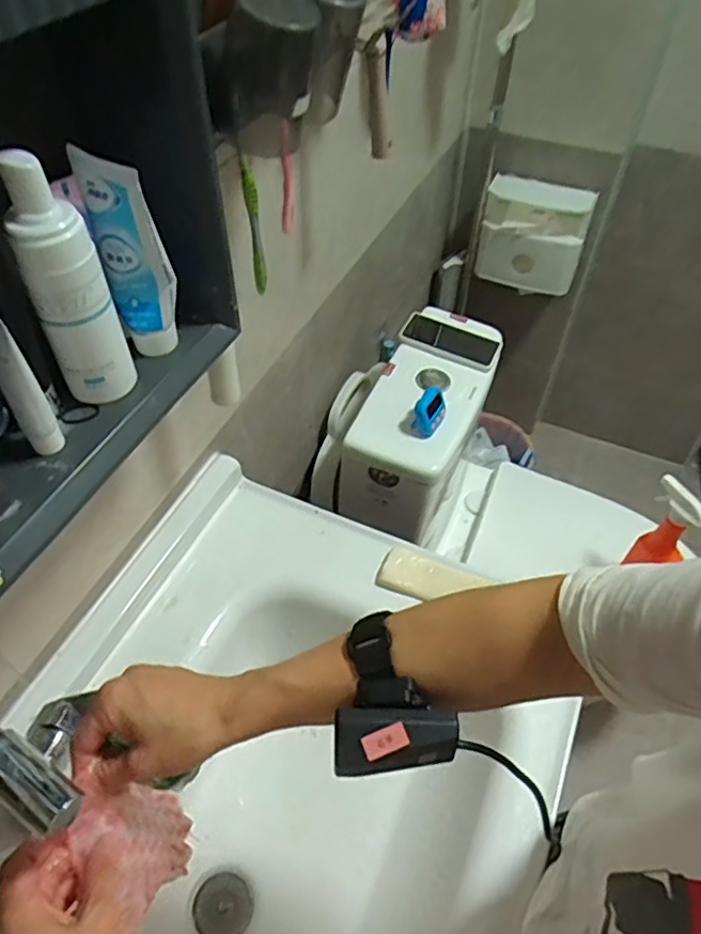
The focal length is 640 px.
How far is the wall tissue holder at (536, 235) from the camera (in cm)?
140.1
